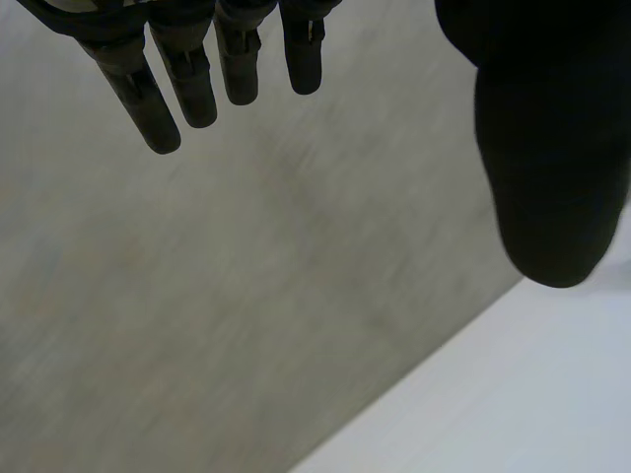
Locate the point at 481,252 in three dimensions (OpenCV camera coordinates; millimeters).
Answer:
(318, 25, 744)

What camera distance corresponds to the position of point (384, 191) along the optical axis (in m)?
0.69

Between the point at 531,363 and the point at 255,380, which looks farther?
the point at 255,380

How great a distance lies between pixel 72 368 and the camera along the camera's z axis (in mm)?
524

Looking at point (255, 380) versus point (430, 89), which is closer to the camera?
point (255, 380)

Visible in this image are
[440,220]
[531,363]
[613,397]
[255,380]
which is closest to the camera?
[613,397]

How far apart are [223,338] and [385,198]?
36.4cm

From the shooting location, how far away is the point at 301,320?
62.6 cm

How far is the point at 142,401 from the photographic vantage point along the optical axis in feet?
1.79

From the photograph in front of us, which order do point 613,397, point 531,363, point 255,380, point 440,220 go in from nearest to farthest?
point 613,397, point 531,363, point 255,380, point 440,220

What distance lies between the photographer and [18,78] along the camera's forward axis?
0.54 m

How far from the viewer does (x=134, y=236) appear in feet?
1.85

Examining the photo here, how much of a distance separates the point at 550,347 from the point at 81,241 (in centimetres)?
65.9

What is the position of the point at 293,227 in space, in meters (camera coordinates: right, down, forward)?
(-0.038, -0.021, 0.638)

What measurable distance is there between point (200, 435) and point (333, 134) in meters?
0.53

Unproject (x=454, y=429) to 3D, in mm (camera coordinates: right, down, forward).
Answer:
(168, 231, 469)

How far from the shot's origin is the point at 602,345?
1.510 ft

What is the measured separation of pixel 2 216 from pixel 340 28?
61.7 cm

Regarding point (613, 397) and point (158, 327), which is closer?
point (613, 397)

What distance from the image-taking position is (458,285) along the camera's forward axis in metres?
0.72

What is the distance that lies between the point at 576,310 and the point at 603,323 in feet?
0.19

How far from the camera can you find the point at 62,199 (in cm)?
54.2

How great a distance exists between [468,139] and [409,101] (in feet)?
0.47
